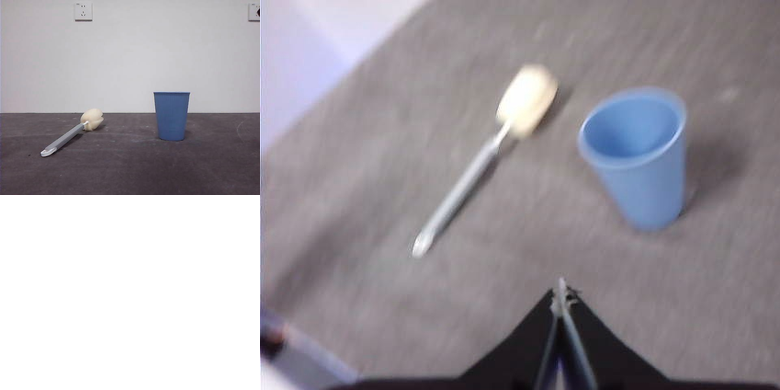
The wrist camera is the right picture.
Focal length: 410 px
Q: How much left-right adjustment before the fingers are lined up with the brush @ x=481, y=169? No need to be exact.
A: left: 10 cm
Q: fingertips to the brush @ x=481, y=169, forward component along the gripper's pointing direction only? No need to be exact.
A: approximately 39 cm
